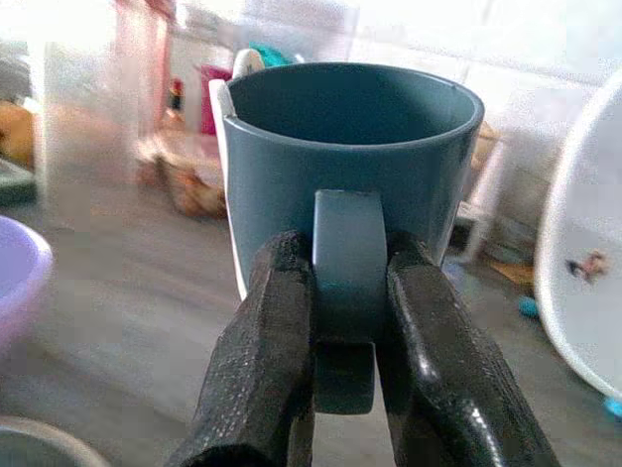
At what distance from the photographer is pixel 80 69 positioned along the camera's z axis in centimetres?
31.7

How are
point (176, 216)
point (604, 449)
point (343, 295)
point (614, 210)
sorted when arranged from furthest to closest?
point (176, 216) > point (614, 210) > point (604, 449) > point (343, 295)

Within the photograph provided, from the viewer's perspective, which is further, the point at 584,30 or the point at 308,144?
the point at 584,30

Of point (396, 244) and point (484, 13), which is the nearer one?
point (396, 244)

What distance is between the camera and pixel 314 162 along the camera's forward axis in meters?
0.086

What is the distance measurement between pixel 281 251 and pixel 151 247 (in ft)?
1.036

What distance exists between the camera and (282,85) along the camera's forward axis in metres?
0.144

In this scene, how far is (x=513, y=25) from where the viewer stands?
0.532 meters

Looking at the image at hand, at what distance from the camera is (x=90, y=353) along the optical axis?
23.6 cm

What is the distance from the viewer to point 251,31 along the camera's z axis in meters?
0.648

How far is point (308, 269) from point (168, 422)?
0.172 meters

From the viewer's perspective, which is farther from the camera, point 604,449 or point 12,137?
point 12,137

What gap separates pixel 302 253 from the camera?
0.082 metres

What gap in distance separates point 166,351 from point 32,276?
9.0 cm

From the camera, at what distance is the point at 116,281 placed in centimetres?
30.8

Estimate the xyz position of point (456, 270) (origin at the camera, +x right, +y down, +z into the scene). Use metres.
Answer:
(0.168, 0.042, 0.465)

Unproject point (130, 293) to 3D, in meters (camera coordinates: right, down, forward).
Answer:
(-0.133, 0.044, 0.296)

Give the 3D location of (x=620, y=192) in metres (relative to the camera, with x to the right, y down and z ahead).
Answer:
(0.245, -0.032, 0.316)

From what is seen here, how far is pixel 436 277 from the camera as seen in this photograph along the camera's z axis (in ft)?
0.237

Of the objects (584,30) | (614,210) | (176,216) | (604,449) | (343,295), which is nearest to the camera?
(343,295)

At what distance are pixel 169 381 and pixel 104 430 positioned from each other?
0.135ft

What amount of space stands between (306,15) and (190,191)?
14.54 inches
